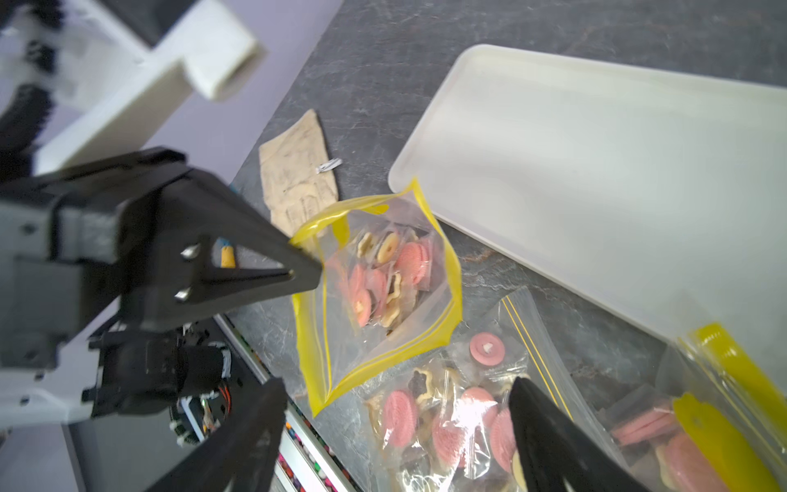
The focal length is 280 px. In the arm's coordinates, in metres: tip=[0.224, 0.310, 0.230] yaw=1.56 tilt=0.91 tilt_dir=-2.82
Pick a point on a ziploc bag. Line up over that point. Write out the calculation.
Ziploc bag: at (698, 431)
Where the gripper would land: (476, 373)
Error right in the image ~ 0.139 m
Error up in the image ~ -0.028 m
Image right, in the arm's axes = (cos(yaw), sin(yaw)) = (cos(1.56), sin(1.56)) = (0.011, 1.000)
Image up, in the arm's axes = (-sin(yaw), cos(yaw)) = (-1.000, 0.011)
Move = error right * image right + error up * image up = 0.139 * (0.011, 1.000) + (-0.028) * (-1.000, 0.011) = (0.030, 0.139) m
Target = tip + move = (0.224, 0.310) + (0.030, 0.139) = (0.254, 0.449) m
Length of the move = sqrt(0.030**2 + 0.139**2) = 0.142 m
Lined up before moving (within 0.02 m)? 0.142 >= 0.02, so no
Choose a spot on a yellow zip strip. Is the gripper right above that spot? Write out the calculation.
Yellow zip strip: at (506, 296)
Where the gripper would land: (476, 373)
Error right in the image ~ 0.034 m
Error up in the image ~ 0.068 m
Image right, in the arm's axes = (cos(yaw), sin(yaw)) = (cos(1.56), sin(1.56)) = (0.011, 1.000)
Image up, in the arm's axes = (-sin(yaw), cos(yaw)) = (-1.000, 0.011)
Move = error right * image right + error up * image up = 0.034 * (0.011, 1.000) + 0.068 * (-1.000, 0.011) = (-0.068, 0.035) m
Target = tip + move = (0.224, 0.310) + (-0.068, 0.035) = (0.156, 0.345) m
Length of the move = sqrt((-0.068)**2 + 0.035**2) = 0.076 m
Lined up (within 0.02 m)? 0.076 >= 0.02, so no
